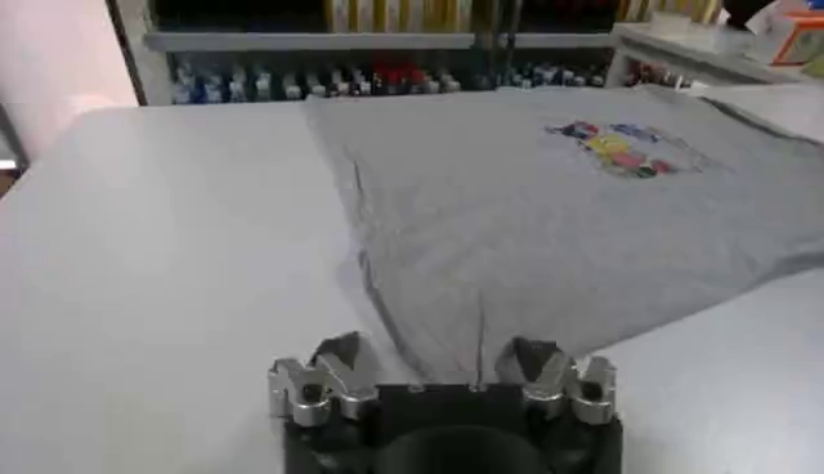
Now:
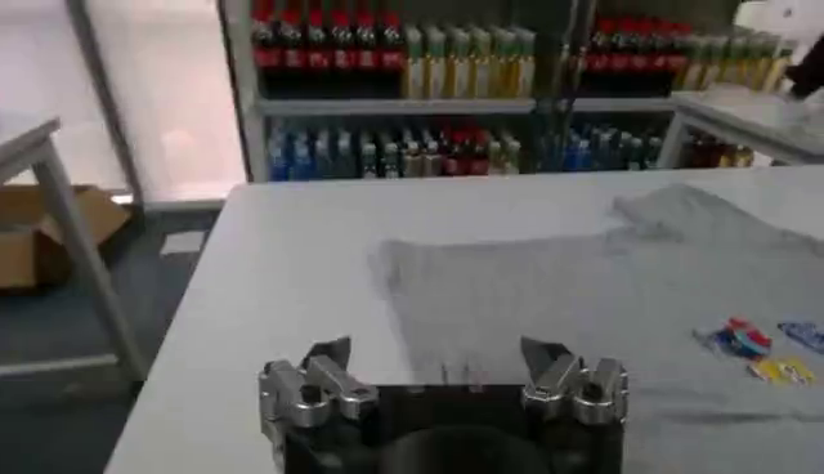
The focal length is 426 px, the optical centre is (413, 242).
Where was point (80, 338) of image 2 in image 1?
out of view
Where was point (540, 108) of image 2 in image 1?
[479, 44]
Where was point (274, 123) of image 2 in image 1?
[180, 64]
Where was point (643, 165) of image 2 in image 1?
hidden
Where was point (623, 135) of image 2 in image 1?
[566, 74]
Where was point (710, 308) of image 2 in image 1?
[679, 225]
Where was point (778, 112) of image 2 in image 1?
[718, 41]
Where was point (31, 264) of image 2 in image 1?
out of view
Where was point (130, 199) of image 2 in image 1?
[13, 164]
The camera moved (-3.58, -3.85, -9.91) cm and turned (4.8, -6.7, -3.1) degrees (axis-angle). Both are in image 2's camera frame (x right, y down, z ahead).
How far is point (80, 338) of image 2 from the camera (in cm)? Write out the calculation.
Match in image 1: out of view, so can't triangulate
Depth ~ 135.8 cm
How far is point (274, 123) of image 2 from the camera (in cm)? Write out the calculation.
Match in image 1: (180, 64)
Lens distortion: small
With the camera's turn undone = (180, 64) rotated by (-4.8, 6.7, 3.1) degrees = (255, 103)
Disparity in y = 103 - 123 = -20 px
Pixels from centre = 103 - 242 = -139 px
Depth = (focal length * move down - pixels from centre * move ahead) / disparity = (426 * (-3.85) - (-139) * (-9.91)) / (-20) = (-1640.1 - 1377.49) / (-20) = -3017.59 / (-20) = 150.9 cm
